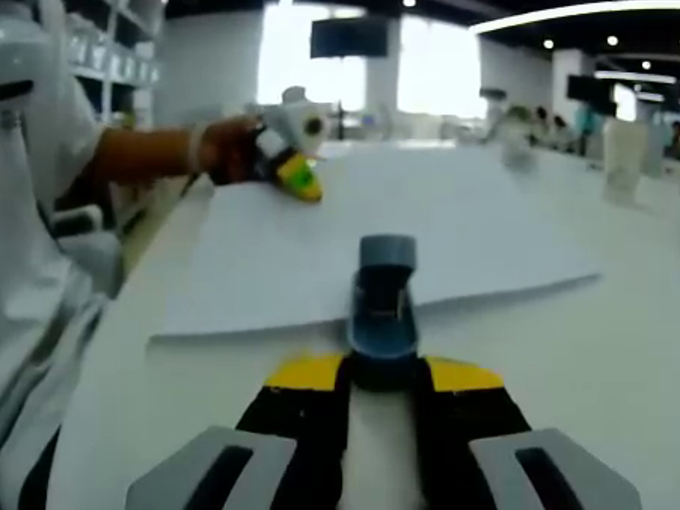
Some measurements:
Question: From where the camera stands, is the small blue-grey hole punch at <383, 296> or the surface at <340, 3> closer? Reply in plain English.
Answer: Should be the small blue-grey hole punch at <383, 296>.

Question: From where the camera stands, is the surface at <415, 8> or the surface at <315, 33> closer? Reply in plain English.
Answer: Should be the surface at <315, 33>.

Question: From where the camera stands, is the surface at <416, 71> or the surface at <569, 298> closer? Reply in plain English.
Answer: Should be the surface at <569, 298>.

Question: From where the camera stands, is the surface at <539, 71> or the surface at <157, 338> closer? Reply in plain English.
Answer: Should be the surface at <157, 338>.

Question: Estimate, in the real 3D scene, the distance from the surface at <415, 8> to the small blue-grey hole punch at <383, 296>. Roughly is fine. Reply in plain English.
Answer: About 19 feet apart.

